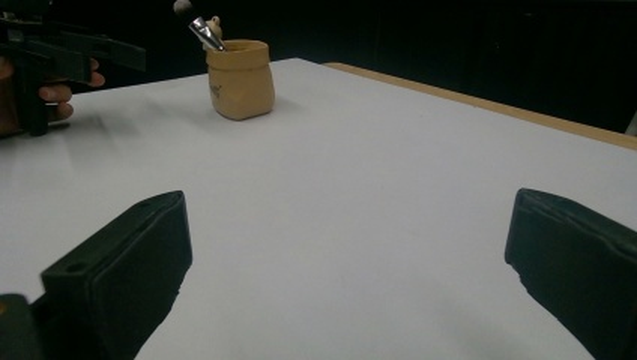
Distance between the spot at pixel column 558, row 302 and the spot at pixel column 337, row 185 please
[inches] Round it.
Roughly 8 in.
Who's closer to the camera, the spot at pixel column 367, row 89 or the spot at pixel column 74, row 155?
The spot at pixel column 74, row 155.
From the camera, how far is the spot at pixel column 90, row 104? [inches] Round it.
Roughly 18 in.
Quick one: depth of the spot at pixel column 377, row 57? [inches] Round it.
Roughly 61 in.
Would the spot at pixel column 558, row 302 be more than 4 in from the camera in this shot?
No.
How far away from the viewer does the spot at pixel column 69, row 159 sit? [inches] Round it.
Roughly 12 in.
